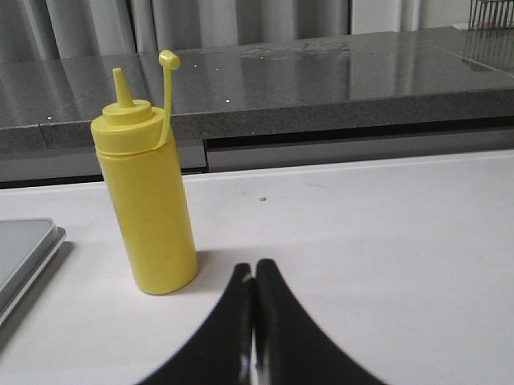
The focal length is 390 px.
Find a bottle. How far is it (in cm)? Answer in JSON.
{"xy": [132, 135], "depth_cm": 30.0}
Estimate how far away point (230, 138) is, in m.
0.597
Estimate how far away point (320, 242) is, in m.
0.425
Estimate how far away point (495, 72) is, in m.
0.617
